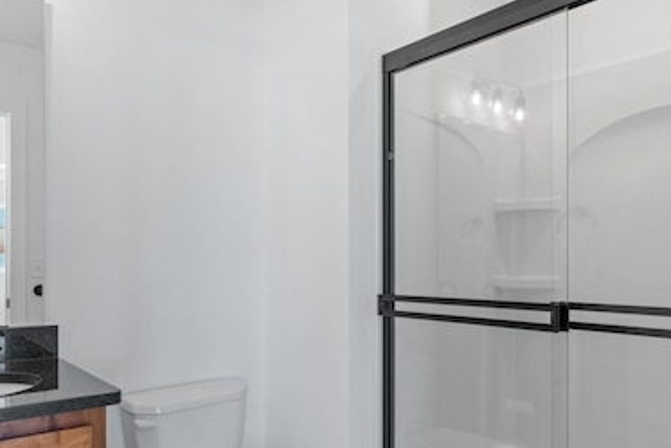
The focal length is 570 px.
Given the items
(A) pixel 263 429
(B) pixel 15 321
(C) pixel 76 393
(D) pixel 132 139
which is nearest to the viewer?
(C) pixel 76 393

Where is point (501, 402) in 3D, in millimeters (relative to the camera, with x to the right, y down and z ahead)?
(510, 566, 1901)

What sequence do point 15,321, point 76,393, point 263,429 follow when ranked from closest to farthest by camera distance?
1. point 76,393
2. point 15,321
3. point 263,429

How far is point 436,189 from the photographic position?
202 centimetres

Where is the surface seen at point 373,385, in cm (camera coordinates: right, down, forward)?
(12, 57, 204)

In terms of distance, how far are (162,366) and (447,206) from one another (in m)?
1.12

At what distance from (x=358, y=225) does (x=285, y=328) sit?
51 centimetres

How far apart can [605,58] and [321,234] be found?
0.98 m

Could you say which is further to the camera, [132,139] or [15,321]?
[132,139]

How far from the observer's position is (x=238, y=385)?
197cm

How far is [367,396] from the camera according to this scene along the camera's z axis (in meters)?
2.02

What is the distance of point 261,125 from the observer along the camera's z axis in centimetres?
231

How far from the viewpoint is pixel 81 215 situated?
69.2 inches

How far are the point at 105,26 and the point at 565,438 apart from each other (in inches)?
75.3

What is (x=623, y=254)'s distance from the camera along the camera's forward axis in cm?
165

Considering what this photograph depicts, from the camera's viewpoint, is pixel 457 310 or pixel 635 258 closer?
pixel 635 258

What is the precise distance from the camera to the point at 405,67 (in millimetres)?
2071

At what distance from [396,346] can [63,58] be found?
1478 millimetres

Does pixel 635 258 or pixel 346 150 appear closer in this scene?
pixel 635 258

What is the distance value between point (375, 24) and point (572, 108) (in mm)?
763

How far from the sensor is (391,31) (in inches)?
86.6

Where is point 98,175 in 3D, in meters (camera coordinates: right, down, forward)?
(-0.79, -0.16, 1.81)

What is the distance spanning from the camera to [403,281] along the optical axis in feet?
6.74
